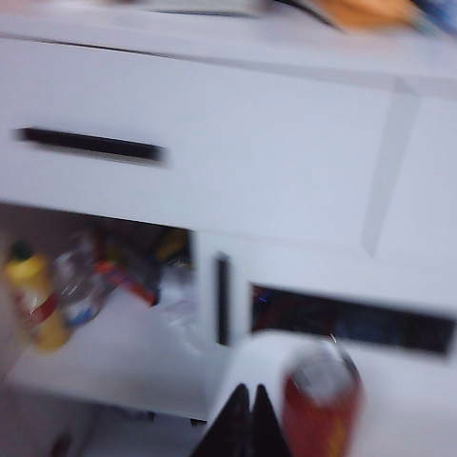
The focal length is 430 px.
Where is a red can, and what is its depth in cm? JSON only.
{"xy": [323, 387], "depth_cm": 33.2}
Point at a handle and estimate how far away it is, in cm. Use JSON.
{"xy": [86, 143], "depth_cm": 43.6}
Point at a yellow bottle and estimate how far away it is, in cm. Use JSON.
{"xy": [25, 271], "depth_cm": 71.2}
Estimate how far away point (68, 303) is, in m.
0.83
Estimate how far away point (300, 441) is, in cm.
34.1
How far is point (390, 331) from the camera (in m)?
0.53
